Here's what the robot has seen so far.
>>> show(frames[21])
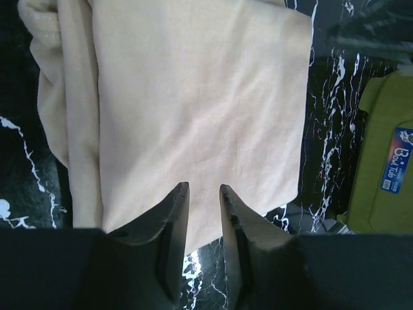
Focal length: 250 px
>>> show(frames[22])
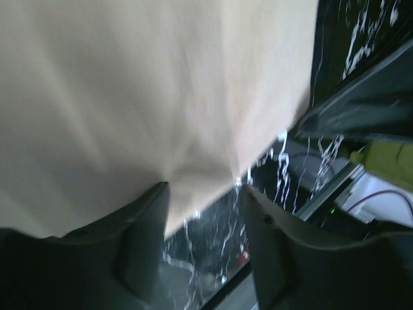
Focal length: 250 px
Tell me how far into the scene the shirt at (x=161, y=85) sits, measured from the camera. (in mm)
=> 109mm
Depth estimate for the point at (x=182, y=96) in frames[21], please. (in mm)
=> 178mm
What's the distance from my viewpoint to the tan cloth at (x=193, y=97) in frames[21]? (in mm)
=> 185mm
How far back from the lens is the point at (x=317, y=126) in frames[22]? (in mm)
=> 176mm
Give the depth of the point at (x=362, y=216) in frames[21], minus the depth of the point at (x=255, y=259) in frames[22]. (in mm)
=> 400mm
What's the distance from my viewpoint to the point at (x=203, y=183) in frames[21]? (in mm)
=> 221mm
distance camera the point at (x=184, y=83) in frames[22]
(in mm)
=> 116mm
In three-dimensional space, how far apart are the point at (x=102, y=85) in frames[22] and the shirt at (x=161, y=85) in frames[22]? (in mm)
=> 25mm
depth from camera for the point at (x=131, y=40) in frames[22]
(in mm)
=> 92mm
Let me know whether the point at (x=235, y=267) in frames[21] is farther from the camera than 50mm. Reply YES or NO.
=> YES
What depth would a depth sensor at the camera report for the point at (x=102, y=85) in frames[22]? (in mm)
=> 94mm
